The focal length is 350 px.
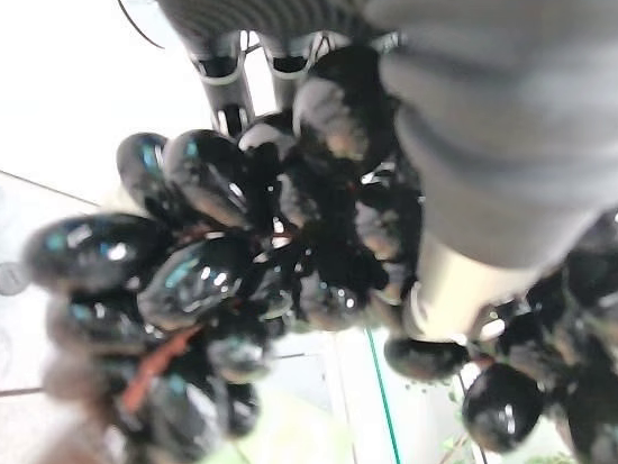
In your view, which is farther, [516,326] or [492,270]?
[516,326]

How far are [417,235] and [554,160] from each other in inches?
1.62

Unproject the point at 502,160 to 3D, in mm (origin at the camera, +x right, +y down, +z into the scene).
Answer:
(26, -10, 46)

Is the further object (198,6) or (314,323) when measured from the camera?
(314,323)

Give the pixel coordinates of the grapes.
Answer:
[202, 271]

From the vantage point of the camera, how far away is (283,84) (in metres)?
0.125

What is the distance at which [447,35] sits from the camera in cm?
4.5

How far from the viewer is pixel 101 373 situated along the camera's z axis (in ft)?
0.302

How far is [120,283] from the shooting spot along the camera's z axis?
8.7 centimetres

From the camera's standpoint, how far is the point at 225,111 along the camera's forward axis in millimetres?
126

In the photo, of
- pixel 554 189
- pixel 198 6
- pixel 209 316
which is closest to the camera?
pixel 554 189

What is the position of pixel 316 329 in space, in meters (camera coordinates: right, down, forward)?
(0.002, 0.026, 0.093)

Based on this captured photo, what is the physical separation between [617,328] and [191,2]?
4.12 inches

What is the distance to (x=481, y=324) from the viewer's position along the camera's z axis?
9.5cm

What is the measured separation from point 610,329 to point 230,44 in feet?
0.371

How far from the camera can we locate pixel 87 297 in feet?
0.289

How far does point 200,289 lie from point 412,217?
5.3 cm

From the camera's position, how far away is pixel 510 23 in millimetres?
38
